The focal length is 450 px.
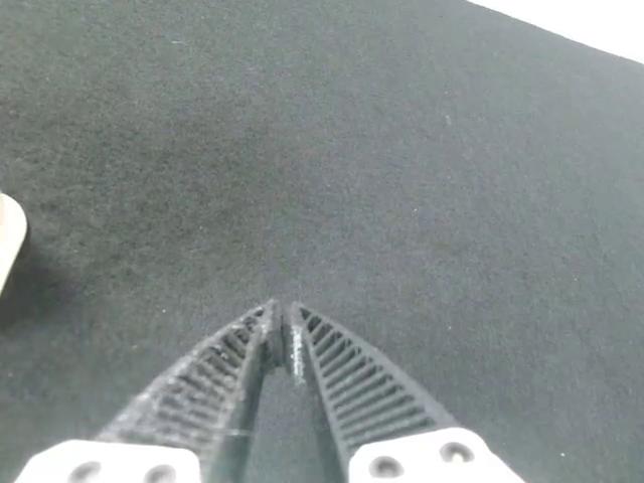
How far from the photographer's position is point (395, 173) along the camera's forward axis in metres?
0.264

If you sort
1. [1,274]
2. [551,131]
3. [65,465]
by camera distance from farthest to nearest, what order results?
[551,131] > [1,274] > [65,465]

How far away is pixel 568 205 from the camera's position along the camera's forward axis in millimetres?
306

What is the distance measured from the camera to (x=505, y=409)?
21.4 centimetres

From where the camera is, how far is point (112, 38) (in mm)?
239

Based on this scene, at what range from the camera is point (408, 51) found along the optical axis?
0.326 metres

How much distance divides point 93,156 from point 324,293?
0.385 feet

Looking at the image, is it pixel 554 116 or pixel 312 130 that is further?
pixel 554 116

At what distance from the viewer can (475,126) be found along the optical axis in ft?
1.021

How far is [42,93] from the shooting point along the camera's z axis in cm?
20.5

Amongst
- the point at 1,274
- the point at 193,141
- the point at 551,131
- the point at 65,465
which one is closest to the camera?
the point at 65,465

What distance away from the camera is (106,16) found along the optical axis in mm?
248

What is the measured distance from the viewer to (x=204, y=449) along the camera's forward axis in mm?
83

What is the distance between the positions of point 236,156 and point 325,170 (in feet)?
0.157

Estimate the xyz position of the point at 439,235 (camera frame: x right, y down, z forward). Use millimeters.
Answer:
(59, -3, 253)

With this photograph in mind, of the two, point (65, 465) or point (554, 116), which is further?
point (554, 116)

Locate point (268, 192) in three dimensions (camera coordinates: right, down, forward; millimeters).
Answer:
(-32, -24, 223)

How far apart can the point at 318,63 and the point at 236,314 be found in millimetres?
177

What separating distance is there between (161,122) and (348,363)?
167mm

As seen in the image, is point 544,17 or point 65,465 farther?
point 544,17

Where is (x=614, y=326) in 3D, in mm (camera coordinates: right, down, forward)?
(165, 50, 268)

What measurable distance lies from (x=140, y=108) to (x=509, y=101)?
0.257 meters

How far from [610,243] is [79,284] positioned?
12.17 inches
